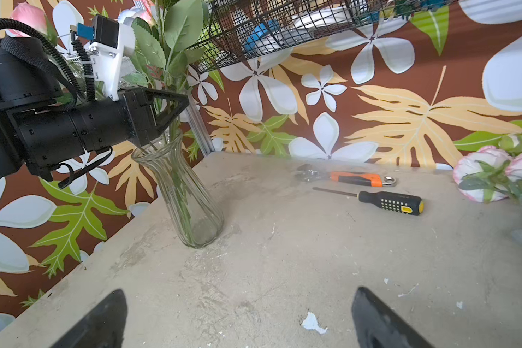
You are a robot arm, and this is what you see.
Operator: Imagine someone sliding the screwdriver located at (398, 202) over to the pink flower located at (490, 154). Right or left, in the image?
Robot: right
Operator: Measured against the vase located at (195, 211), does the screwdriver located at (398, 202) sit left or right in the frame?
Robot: right
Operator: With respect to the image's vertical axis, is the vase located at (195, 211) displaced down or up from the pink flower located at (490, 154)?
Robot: down
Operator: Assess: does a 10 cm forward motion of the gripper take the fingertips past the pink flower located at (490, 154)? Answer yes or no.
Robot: no
